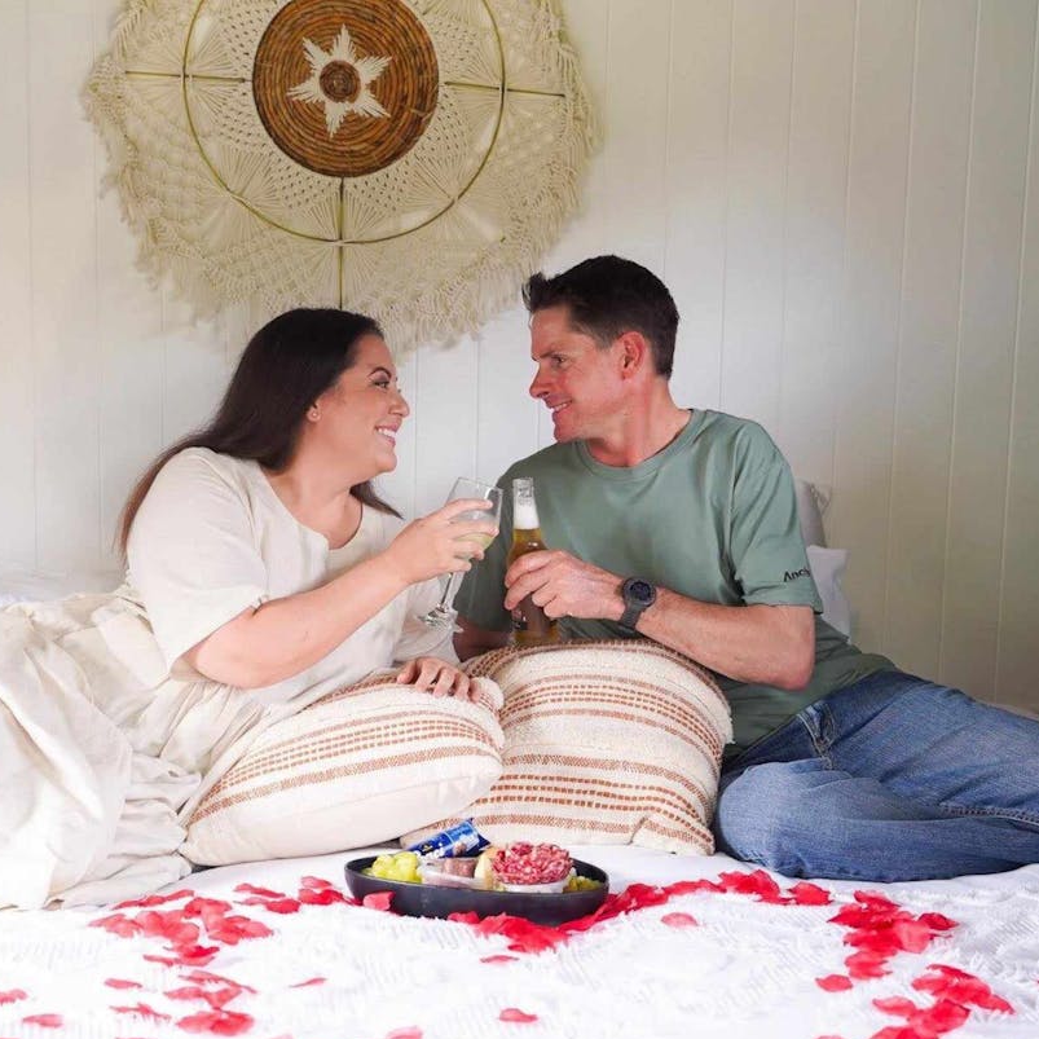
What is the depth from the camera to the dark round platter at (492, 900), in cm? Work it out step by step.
Edge pixels: (348, 888), (608, 893)
True span across the view ~ 29.9 cm
Apparent span = sqrt((608 - 348)**2 + (893 - 888)**2) = 260 px
Focal length ~ 1570 px
Depth = focal length * true span / apparent span = 1570 * 29.9 / 260 = 180.6 cm
